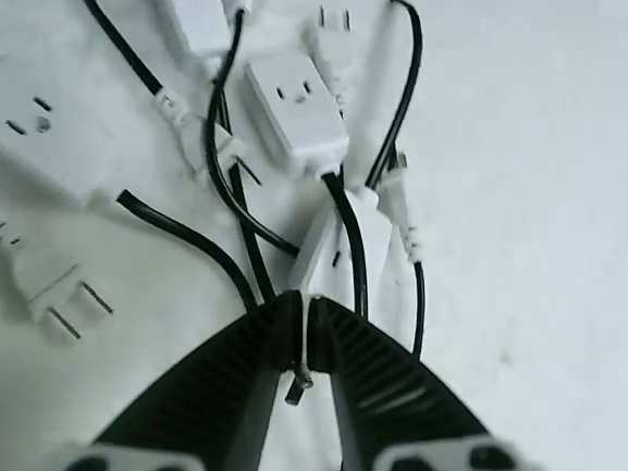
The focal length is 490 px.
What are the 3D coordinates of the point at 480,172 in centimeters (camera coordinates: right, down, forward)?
(8.6, -3.3, 25.6)

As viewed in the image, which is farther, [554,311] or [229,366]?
[554,311]

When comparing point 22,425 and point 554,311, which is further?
point 554,311

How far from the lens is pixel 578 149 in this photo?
287mm

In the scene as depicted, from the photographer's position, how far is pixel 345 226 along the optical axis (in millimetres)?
189

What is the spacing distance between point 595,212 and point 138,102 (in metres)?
0.24

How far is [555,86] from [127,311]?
26.9 centimetres

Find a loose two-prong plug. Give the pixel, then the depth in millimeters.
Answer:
(39, 275), 171 millimeters

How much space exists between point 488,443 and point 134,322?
13.5 cm

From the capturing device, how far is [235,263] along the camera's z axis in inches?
7.48

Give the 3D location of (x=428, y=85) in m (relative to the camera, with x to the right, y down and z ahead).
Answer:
(0.060, -0.079, 0.261)

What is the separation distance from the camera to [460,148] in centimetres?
25.6

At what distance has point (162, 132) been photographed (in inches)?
7.96

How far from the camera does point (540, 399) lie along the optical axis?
0.743ft

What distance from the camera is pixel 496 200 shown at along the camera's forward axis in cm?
25.3

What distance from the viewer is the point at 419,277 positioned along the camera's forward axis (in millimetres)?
210

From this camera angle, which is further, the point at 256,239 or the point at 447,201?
the point at 447,201

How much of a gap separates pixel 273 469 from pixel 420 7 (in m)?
0.24
